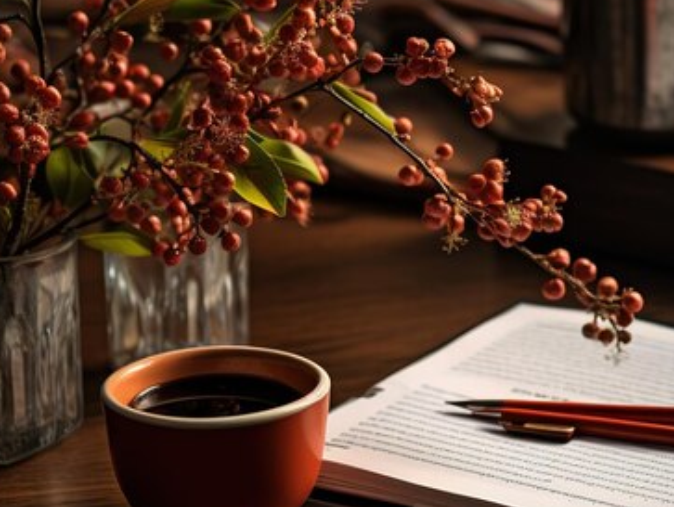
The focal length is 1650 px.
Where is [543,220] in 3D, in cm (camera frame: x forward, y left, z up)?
(83, -10, 2)

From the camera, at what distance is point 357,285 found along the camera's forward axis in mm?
1224

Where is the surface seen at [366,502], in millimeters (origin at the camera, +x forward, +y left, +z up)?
(898, -16, -136)

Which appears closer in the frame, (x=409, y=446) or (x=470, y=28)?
(x=409, y=446)

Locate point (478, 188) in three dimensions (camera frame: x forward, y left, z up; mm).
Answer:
(828, -71, 33)

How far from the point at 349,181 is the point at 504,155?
0.45ft

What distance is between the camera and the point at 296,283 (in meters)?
1.23

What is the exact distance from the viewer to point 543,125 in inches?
54.8

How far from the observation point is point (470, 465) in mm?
896

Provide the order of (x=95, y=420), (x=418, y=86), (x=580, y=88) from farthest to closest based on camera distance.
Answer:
1. (x=418, y=86)
2. (x=580, y=88)
3. (x=95, y=420)

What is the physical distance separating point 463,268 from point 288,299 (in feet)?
0.46

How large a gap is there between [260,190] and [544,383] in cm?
25

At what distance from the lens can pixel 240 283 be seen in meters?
1.11

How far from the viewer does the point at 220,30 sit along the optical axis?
3.23 feet

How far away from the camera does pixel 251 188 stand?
34.3 inches

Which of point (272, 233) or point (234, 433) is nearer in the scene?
point (234, 433)

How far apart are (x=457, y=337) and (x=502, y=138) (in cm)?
31

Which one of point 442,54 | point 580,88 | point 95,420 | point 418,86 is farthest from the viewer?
point 418,86

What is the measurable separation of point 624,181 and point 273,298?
0.97 ft

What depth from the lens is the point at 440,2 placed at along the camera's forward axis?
66.8 inches

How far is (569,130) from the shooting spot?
4.50 ft

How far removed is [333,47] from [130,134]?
7.2 inches
